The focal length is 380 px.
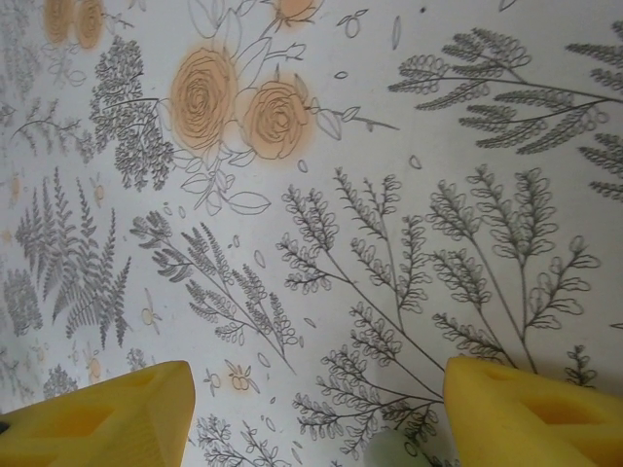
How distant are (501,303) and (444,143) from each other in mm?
42

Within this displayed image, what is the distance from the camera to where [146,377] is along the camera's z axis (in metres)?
0.081

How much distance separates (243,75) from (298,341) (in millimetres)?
96

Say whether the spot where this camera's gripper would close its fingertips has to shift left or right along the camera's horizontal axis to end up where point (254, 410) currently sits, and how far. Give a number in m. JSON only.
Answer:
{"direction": "left", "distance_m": 0.024}

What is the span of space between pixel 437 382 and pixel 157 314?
13.0 centimetres

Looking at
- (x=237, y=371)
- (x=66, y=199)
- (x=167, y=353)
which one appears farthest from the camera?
(x=66, y=199)

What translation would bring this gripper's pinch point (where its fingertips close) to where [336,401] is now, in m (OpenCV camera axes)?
(0.006, 0.018, 0.027)

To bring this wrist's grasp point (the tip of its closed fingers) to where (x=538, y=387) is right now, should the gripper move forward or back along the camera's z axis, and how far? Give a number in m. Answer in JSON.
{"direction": "back", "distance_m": 0.020}

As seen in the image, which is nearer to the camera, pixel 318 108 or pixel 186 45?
pixel 318 108

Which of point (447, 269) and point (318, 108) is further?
point (318, 108)

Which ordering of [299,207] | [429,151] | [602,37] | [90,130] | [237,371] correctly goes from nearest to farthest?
1. [602,37]
2. [429,151]
3. [299,207]
4. [237,371]
5. [90,130]

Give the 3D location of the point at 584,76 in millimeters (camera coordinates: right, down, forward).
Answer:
(57, -33, 80)

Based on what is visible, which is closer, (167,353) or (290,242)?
(290,242)

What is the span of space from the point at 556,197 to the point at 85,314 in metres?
0.238

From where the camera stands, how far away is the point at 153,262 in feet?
0.577

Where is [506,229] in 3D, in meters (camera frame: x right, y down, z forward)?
(0.046, -0.001, 0.090)

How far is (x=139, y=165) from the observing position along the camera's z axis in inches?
7.03

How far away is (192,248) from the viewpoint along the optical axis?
159 mm

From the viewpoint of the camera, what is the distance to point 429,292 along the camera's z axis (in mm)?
101

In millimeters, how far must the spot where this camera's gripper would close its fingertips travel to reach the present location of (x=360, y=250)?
38

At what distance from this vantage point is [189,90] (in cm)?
15.5

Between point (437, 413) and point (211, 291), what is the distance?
0.094 metres

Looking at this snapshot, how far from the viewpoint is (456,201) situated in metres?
0.096

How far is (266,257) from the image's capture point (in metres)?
0.135

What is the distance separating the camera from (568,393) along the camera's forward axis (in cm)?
7.0

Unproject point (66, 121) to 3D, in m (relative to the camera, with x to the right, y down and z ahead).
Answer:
(-0.146, -0.066, 0.221)

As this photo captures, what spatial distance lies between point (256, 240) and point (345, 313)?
0.139ft
